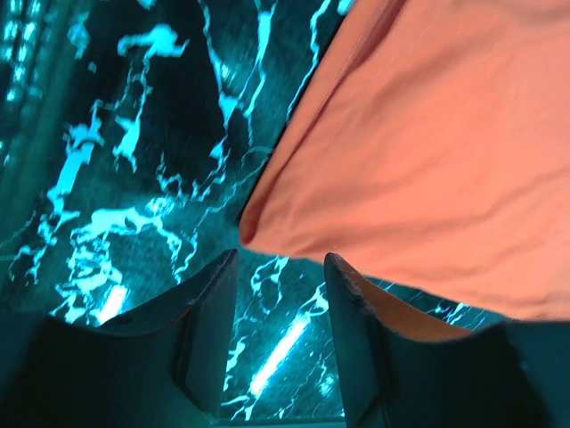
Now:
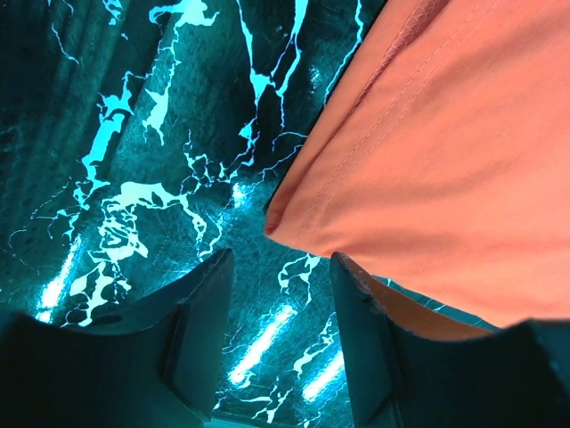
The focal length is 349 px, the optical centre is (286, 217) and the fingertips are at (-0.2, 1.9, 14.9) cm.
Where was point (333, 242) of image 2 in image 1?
[302, 244]
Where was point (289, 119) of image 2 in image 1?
[255, 137]
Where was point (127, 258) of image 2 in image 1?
[100, 286]
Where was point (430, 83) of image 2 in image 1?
[375, 98]
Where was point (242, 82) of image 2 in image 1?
[212, 106]
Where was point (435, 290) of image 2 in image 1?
[386, 271]
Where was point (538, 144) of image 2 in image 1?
[457, 141]
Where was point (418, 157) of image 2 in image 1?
[367, 161]
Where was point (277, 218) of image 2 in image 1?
[252, 228]
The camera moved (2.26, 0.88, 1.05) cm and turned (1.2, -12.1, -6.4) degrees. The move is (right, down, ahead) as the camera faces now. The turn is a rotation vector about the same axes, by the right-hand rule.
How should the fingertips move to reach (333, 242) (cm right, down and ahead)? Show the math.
Match in image 1: (302, 244)
Lens distortion: small
Corrected for the turn = (302, 244) rotated by (-1.2, 12.1, 6.4) degrees = (374, 258)
Disparity in x = 374 − 333 = 41 px
Pixels from centre = 374 − 286 = 88 px
Depth = (focal length × move right − pixels from centre × move ahead) / disparity = (349 × 2.26 − 88 × 1.05) / 41 = (788.74 − 92.4) / 41 = 696.34 / 41 = 17.0 cm
Right of the camera = (x − centre x) × depth / focal length = (333 − 286) × 17.0 / 349 = 2.3 cm
Down from the camera = (y − centre y) × depth / focal length = (242 − 217) × 17.0 / 349 = 1.2 cm
Offset = (right, down, depth) − fingertips = (2.3, 1.2, 17.0) − (-0.2, 1.9, 14.9) = (2.5, -0.7, 2.1) cm
Between the fingers? no
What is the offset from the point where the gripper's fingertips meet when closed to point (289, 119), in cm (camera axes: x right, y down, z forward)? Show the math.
Match in image 1: (255, 137)
Lens distortion: small
Corrected for the turn = (255, 137) rotated by (-1.2, 12.1, 6.4) degrees = (338, 145)
Disparity in x = 338 − 289 = 49 px
Pixels from centre = 338 − 286 = 52 px
Depth = (focal length × move right − pixels from centre × move ahead) / disparity = (349 × 2.26 − 52 × 1.05) / 49 = (788.74 − 54.6) / 49 = 734.14 / 49 = 15.0 cm
Right of the camera = (x − centre x) × depth / focal length = (289 − 286) × 15.0 / 349 = 0.1 cm
Down from the camera = (y − centre y) × depth / focal length = (119 − 217) × 15.0 / 349 = -4.2 cm
Offset = (right, down, depth) − fingertips = (0.1, -4.2, 15.0) − (-0.2, 1.9, 14.9) = (0.3, -6.1, 0.1) cm
Between the fingers? no
